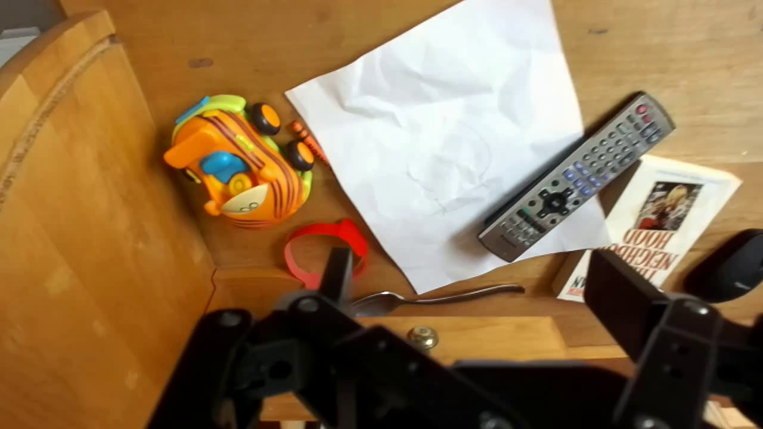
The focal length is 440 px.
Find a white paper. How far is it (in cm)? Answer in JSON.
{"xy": [443, 120], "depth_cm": 37.2}
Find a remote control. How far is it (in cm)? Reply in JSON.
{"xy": [541, 206], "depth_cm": 40.9}
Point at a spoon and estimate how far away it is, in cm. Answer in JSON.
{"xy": [377, 304], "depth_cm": 51.3}
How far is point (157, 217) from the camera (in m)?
0.375
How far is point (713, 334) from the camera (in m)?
0.103
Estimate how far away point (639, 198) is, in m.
0.411
